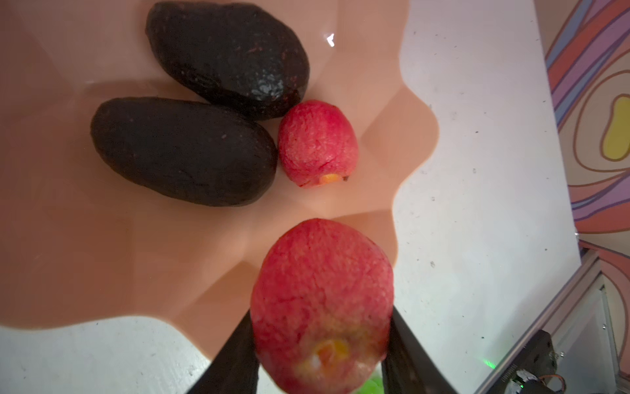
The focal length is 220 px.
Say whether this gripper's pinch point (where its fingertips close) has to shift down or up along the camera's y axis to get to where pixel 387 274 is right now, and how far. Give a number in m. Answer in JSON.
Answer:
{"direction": "up", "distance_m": 0.023}

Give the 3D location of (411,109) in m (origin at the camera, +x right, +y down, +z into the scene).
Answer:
(0.071, -0.059, 0.164)

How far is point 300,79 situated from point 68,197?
13.4cm

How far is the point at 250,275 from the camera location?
145 millimetres

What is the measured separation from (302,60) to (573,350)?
0.601m

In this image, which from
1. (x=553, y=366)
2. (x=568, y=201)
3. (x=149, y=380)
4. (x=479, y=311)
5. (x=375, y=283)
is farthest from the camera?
(x=568, y=201)

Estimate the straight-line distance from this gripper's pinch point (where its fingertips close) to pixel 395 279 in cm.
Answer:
16.7

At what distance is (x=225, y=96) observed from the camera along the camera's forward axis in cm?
12.5

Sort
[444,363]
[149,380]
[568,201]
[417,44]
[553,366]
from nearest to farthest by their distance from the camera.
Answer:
1. [149,380]
2. [417,44]
3. [444,363]
4. [553,366]
5. [568,201]

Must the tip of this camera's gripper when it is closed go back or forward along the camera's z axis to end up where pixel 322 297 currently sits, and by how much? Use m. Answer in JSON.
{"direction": "back", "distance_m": 0.024}

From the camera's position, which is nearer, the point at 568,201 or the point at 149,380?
the point at 149,380

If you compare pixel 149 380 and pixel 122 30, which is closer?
pixel 122 30

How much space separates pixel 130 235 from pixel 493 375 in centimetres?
43.9

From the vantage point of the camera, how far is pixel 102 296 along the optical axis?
0.101 metres

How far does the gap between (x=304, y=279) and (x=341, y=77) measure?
15.6 cm

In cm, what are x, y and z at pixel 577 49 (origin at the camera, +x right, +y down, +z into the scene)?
(40.7, -21.0, 34.3)

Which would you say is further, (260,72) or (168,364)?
(168,364)

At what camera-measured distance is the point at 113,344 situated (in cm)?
14.6

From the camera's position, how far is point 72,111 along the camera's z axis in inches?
4.54

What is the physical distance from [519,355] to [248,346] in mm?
428

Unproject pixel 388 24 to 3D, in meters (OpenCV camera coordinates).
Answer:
(0.050, -0.111, 0.154)

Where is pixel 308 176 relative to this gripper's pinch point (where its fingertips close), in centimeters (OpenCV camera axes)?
(-0.4, -6.1, 4.9)

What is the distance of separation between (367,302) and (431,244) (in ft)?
0.701

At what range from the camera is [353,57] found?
17.0 cm

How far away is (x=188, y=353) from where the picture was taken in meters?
0.163

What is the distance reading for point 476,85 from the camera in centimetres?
27.6

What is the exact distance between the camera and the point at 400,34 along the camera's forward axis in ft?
0.508
